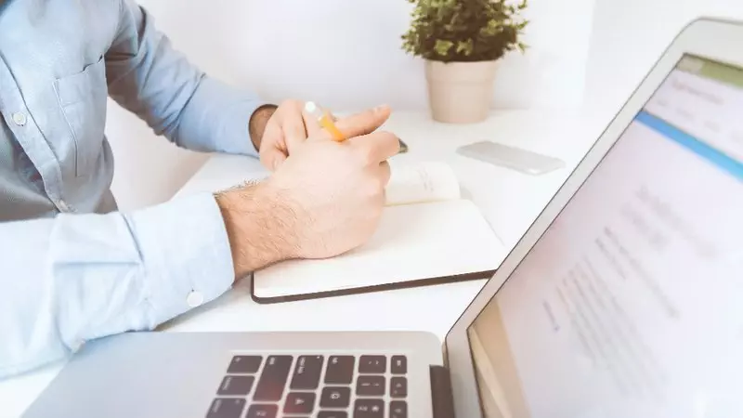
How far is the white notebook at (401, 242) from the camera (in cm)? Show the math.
Edge pixels: (252, 276), (502, 245)
Actual span across the view ≈ 21.9 cm
Span in the image = √((502 - 252)² + (276 - 245)²) = 252 px
Focal length ≈ 590 px
Depth = focal length · actual span / span in the image = 590 · 21.9 / 252 = 51.3 cm
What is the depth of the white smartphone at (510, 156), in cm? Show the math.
Edge pixels: (464, 145), (557, 169)
Actual span across the view ≈ 12.9 cm
Span in the image = √((557 - 464)² + (169 - 145)²) = 96 px
Depth = focal length · actual span / span in the image = 590 · 12.9 / 96 = 79.3 cm
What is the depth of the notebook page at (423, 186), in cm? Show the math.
Edge pixels: (385, 189), (458, 183)
Actual span across the view ≈ 8.1 cm
Span in the image = √((458 - 385)² + (189 - 183)²) = 73 px
Depth = focal length · actual span / span in the image = 590 · 8.1 / 73 = 65.5 cm
